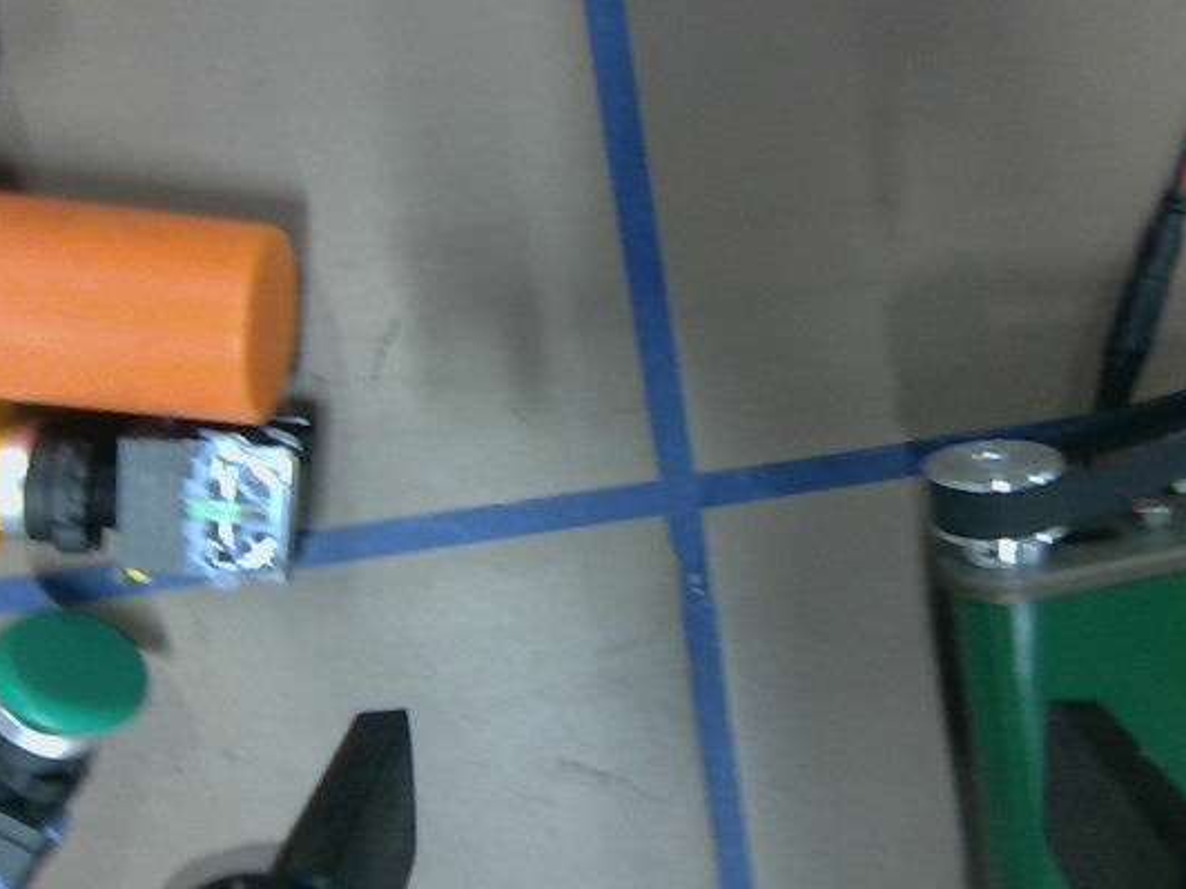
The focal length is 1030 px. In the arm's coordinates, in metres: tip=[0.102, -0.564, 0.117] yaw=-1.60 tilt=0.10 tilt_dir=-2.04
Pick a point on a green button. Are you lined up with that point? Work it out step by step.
Green button: pixel (61, 667)
Going straight down, the gripper lands at: (647, 501)
Gap right in the picture ≈ -0.145 m
Gap up in the picture ≈ -0.028 m
Picture right, in the arm's axes = (cos(yaw), sin(yaw)) = (cos(-1.60), sin(-1.60)) = (-0.029, -1.000)
Picture up, in the arm's axes = (-sin(yaw), cos(yaw)) = (1.000, -0.029)
Move = gap right × picture right + gap up × picture up = -0.145 × (-0.029, -1.000) + (-0.028) × (1.000, -0.029) = (-0.024, 0.146) m
Goal = tip + move = (0.102, -0.564) + (-0.024, 0.146) = (0.078, -0.418) m
Distance to move = √((-0.024)² + 0.146²) = 0.148 m
Lined up (within 0.02 m)? 0.148 ≥ 0.02, so no
